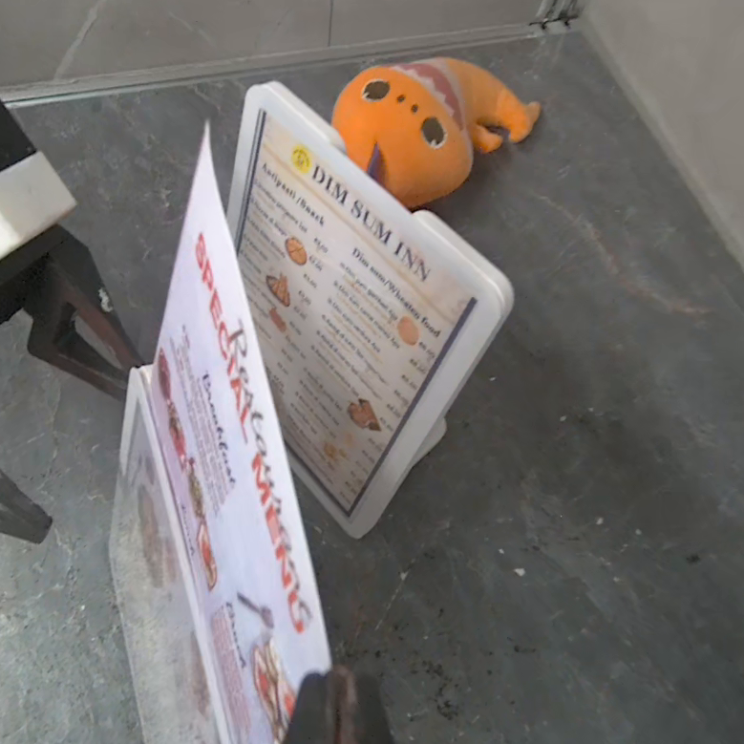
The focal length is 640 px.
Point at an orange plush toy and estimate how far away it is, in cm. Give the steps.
Pixel: (415, 114)
Edges: (396, 65), (471, 167)
Apparent span = √((471 − 396)² + (167 − 65)²) = 127 px
Physical span ≈ 9.6 cm
Depth = focal length × physical span / apparent span = 640 × 9.6 / 127 = 48.4 cm
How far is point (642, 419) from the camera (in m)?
0.483
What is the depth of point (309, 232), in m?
0.333
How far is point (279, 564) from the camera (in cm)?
11.1
